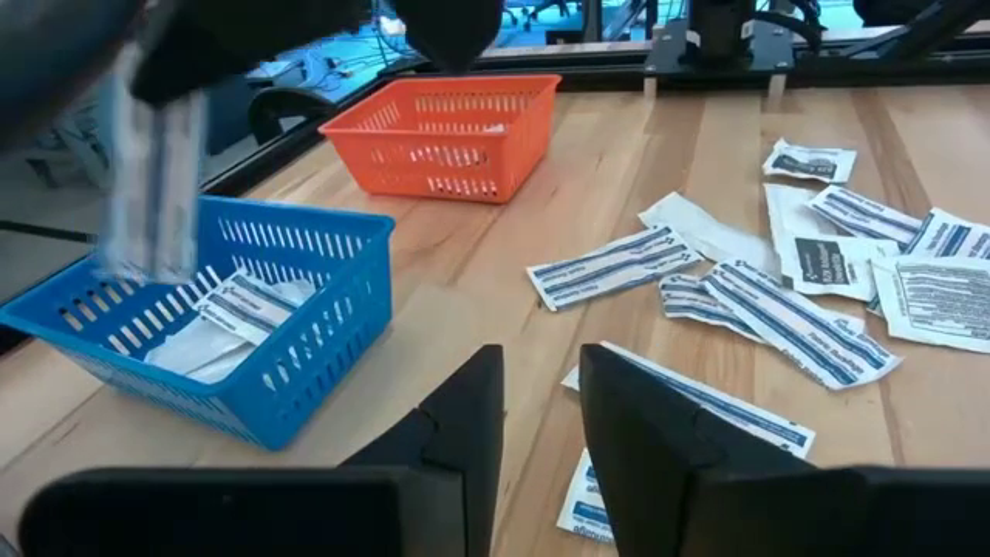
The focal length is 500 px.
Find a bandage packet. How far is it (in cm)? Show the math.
Position in the image: (644, 256)
Edges: (536, 291), (685, 244)
Span in the image = √((685 − 536)² + (291 − 244)²) = 156 px
True span ≈ 8.8 cm
Distance = focal length × true span ÷ span in the image = 500 × 8.8 ÷ 156 = 28.2 cm
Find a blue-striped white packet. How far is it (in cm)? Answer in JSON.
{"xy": [868, 218], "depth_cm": 26.8}
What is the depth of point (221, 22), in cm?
15.2
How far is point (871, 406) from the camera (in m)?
0.185
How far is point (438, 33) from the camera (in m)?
0.139
